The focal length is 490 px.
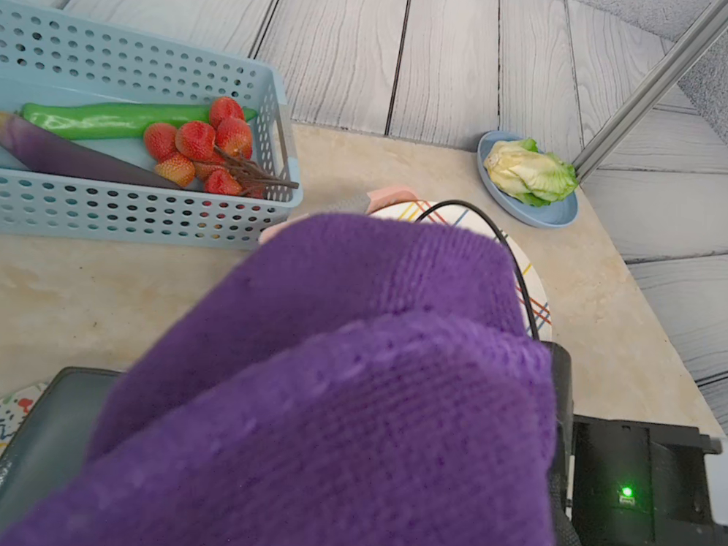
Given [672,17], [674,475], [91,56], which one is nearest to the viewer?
[674,475]

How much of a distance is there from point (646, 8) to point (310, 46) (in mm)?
523

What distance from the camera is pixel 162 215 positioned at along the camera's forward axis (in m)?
0.448

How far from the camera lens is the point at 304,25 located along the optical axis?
59.5cm

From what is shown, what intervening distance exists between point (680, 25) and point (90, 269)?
88.9cm

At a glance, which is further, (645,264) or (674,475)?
(645,264)

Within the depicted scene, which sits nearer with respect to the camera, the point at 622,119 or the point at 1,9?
the point at 1,9

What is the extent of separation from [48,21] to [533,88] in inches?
25.97

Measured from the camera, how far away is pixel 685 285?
79.5 centimetres

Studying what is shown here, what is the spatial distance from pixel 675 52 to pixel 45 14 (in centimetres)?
86.2

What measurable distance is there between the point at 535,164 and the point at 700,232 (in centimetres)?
30.0

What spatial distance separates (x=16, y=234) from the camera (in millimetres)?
428

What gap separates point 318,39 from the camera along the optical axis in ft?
2.016

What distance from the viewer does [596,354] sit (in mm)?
660

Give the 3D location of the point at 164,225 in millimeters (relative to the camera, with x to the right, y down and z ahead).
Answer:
(-183, -41, 461)

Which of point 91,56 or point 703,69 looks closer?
point 91,56

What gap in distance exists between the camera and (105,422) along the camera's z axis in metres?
0.068

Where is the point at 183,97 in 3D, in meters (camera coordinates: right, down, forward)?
(-0.202, -0.186, 0.557)

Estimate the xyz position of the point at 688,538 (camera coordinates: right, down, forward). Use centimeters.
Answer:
(14.6, 11.1, 21.8)

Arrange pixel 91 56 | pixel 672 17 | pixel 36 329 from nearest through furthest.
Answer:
pixel 36 329 → pixel 91 56 → pixel 672 17

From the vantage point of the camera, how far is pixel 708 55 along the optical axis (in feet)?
2.474

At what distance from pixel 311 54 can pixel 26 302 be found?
41.2cm

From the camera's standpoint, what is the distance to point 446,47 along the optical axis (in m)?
0.691
